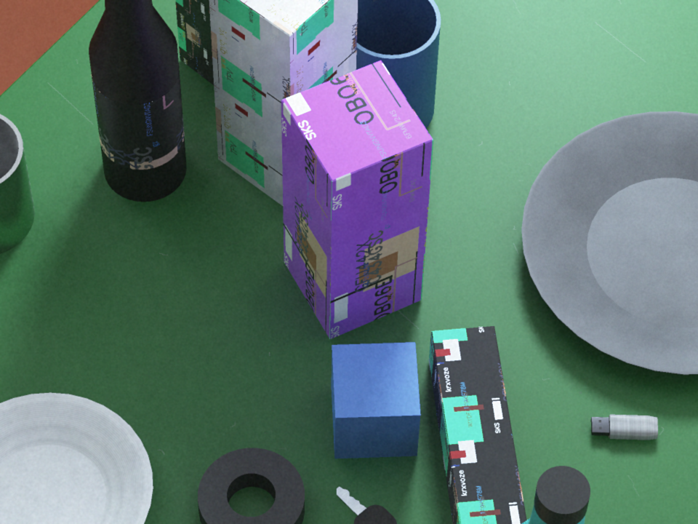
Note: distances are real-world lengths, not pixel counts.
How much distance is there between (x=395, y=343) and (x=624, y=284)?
0.189m

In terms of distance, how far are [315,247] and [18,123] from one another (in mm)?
288

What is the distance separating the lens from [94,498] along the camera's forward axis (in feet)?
5.024

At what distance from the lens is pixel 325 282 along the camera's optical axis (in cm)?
155.6

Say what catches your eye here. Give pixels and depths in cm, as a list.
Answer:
- block (375,400): 151.6 cm

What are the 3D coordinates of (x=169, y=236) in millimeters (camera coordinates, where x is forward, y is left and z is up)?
(1651, 128, 18)

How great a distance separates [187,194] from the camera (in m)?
1.671

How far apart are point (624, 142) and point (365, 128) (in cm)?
28.6

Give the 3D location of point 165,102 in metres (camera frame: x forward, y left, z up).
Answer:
(1.583, 0.125, 0.109)

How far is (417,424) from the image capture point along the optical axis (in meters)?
1.521

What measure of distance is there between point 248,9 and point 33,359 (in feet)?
0.946

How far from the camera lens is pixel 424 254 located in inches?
62.02

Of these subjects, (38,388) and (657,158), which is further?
(657,158)

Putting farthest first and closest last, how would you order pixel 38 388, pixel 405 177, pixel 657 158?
pixel 657 158 > pixel 38 388 > pixel 405 177

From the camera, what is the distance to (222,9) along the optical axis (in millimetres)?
1533

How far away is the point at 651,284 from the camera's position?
1629 mm

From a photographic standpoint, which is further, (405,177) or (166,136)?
(166,136)

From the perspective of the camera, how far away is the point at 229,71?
1585 mm
